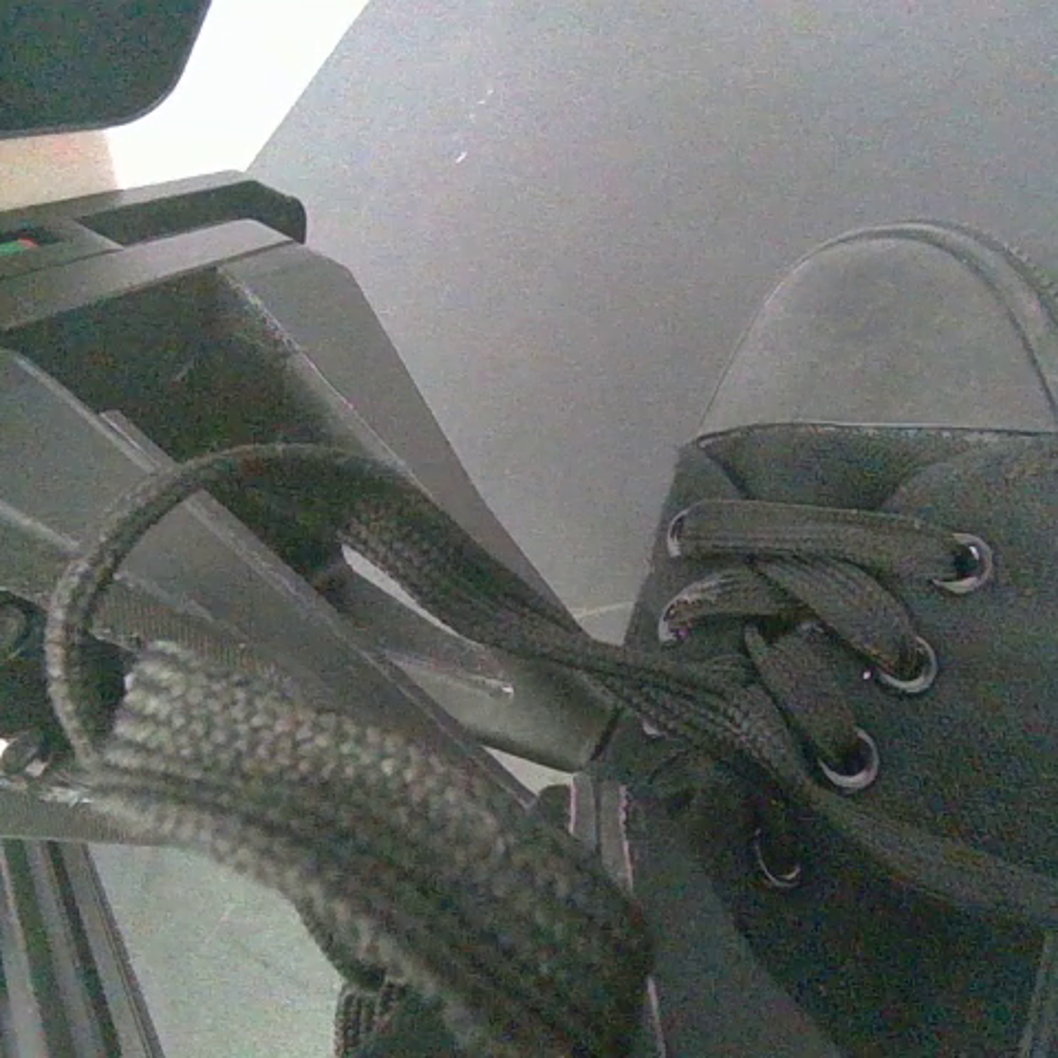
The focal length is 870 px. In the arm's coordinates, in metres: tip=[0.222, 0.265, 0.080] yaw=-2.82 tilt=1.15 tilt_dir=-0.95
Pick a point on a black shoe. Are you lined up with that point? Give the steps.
Black shoe: pixel (995, 699)
Spot straight below the gripper: (598, 832)
Gap right in the image ≈ 0.038 m
Gap up in the image ≈ 0.021 m
Image right, in the arm's axes = (cos(yaw), sin(yaw)) = (cos(-2.82), sin(-2.82)) = (-0.949, -0.316)
Image up, in the arm's axes = (-sin(yaw), cos(yaw)) = (0.316, -0.949)
Move = gap right * image right + gap up * image up = 0.038 * (-0.949, -0.316) + 0.021 * (0.316, -0.949) = (-0.029, -0.032) m
Target = tip + move = (0.222, 0.265) + (-0.029, -0.032) = (0.193, 0.233) m
Distance to move = sqrt((-0.029)^2 + (-0.032)^2) = 0.043 m
Lined up (within 0.02 m)? 0.043 >= 0.02, so no
